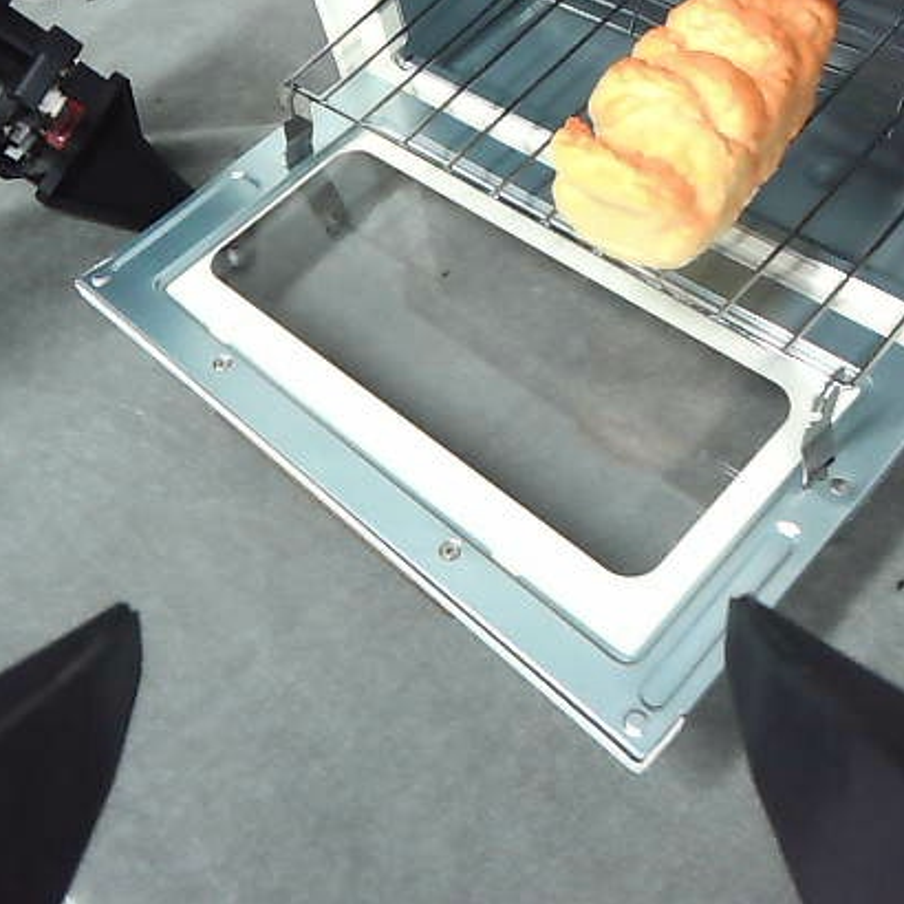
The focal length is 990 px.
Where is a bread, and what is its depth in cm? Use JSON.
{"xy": [695, 115], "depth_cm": 31.0}
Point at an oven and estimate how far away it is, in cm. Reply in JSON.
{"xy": [594, 446], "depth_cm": 38.3}
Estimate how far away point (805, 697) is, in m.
0.099
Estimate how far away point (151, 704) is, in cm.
35.9
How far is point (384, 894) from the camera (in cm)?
30.9
